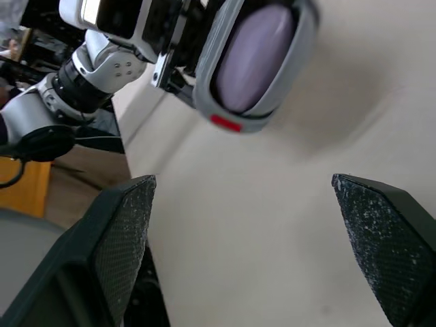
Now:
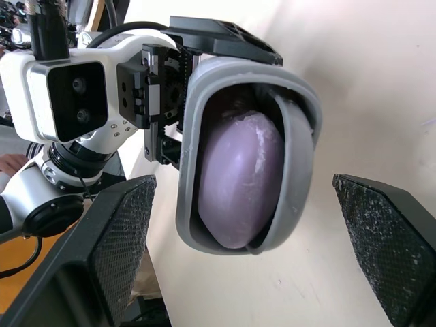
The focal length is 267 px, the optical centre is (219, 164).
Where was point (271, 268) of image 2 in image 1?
[252, 200]
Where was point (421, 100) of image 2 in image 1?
[397, 77]
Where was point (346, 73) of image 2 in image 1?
[346, 50]
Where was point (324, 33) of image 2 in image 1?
[335, 14]
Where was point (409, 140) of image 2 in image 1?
[382, 105]
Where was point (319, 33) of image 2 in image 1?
[331, 14]
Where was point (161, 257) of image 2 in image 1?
hidden
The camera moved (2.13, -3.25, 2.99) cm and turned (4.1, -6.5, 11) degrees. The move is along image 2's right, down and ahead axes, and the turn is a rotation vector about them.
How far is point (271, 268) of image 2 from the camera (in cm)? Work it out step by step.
Match in image 1: (252, 200)
Lens distortion: small
Without the rotation = (252, 200) rotated by (-4.1, 6.5, -11) degrees = (292, 210)
Parallax in y = 210 - 268 = -58 px
Pixels from centre = 210 - 164 = 46 px
Depth = (focal length * move down - pixels from centre * move ahead) / parallax = (267 * (-3.25) - 46 * 2.99) / (-58) = (-867.75 - 137.54) / (-58) = -1005.29 / (-58) = 17.3 cm
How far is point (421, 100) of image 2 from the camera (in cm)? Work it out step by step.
Match in image 1: (397, 77)
Lens distortion: small
Without the rotation = (397, 77) rotated by (-4.1, 6.5, -11) degrees = (419, 55)
Parallax in y = 55 - 100 = -45 px
Pixels from centre = 55 - 164 = -109 px
Depth = (focal length * move down - pixels from centre * move ahead) / parallax = (267 * (-3.25) - (-109) * 2.99) / (-45) = (-867.75 - (-325.91)) / (-45) = -541.84 / (-45) = 12.0 cm
